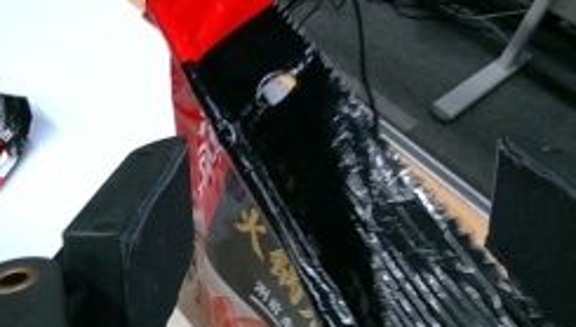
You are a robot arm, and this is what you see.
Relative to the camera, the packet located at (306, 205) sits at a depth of 119 millimetres.
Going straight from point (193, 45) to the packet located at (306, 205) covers 55 millimetres.
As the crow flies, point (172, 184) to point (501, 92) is 1663 millimetres.
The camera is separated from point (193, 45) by 139 millimetres.
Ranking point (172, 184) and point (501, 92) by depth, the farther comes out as point (501, 92).
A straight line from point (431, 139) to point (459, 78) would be 314 millimetres long.
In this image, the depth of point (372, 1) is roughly 1784 millimetres.
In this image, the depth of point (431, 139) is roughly 1394 millimetres.
